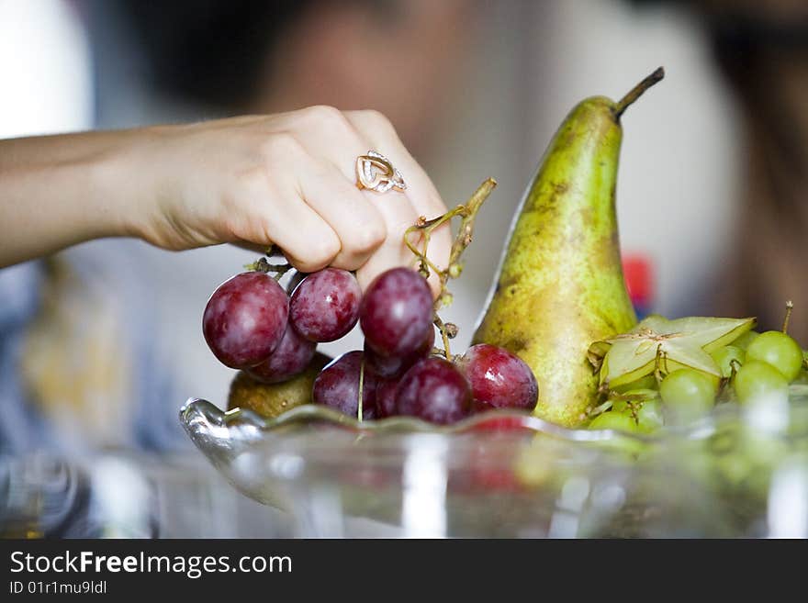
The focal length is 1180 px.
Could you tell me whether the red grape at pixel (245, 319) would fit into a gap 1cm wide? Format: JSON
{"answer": false}
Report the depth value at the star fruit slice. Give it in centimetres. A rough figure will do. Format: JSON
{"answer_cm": 36}
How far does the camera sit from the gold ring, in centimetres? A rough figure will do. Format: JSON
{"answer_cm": 38}
